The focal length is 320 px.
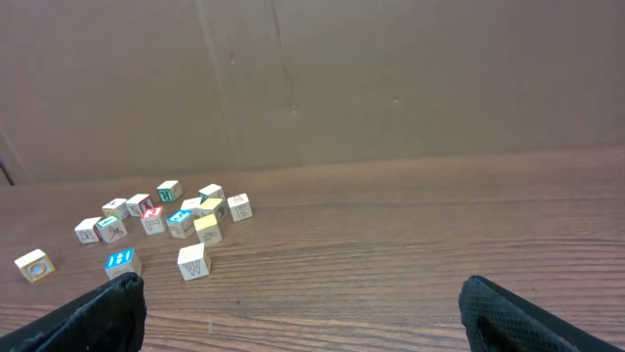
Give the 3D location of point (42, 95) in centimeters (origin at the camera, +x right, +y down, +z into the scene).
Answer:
(-62.2, -18.5, 72.9)

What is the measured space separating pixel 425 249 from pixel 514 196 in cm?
17.8

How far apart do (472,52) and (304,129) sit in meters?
0.320

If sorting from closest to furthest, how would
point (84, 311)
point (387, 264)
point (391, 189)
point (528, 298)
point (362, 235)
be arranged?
point (84, 311)
point (528, 298)
point (387, 264)
point (362, 235)
point (391, 189)

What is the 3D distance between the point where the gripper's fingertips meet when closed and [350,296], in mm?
254

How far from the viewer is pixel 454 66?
0.529 m

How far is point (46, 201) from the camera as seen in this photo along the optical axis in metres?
0.706

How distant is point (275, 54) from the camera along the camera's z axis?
0.577m

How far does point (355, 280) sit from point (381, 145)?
0.327m

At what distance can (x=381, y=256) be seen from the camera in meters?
0.374

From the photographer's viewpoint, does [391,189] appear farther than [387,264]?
Yes

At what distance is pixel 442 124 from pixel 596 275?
33.1 centimetres

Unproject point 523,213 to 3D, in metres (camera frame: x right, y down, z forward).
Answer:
(0.276, 0.050, 0.404)

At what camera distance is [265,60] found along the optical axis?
586mm

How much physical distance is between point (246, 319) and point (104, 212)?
38.3 centimetres

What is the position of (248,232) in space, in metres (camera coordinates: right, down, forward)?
(-0.090, 0.084, 0.467)

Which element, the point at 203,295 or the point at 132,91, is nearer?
the point at 203,295

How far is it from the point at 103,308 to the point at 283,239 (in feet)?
1.205

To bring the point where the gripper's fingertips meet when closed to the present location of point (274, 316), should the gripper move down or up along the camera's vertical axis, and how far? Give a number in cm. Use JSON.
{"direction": "down", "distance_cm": 10.8}

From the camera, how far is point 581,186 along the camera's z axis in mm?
437

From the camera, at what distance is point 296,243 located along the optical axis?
1.392 ft

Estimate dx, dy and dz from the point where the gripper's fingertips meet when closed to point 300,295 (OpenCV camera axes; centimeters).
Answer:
(-1.0, 9.5, 24.6)

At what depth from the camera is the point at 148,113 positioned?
688mm

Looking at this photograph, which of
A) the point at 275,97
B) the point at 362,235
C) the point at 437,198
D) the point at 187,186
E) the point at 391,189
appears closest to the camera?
the point at 362,235

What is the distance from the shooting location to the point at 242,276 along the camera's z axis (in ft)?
1.254

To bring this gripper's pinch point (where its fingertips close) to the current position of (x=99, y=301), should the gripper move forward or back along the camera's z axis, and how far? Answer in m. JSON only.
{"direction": "back", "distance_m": 0.020}

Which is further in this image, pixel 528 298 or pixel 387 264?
pixel 387 264
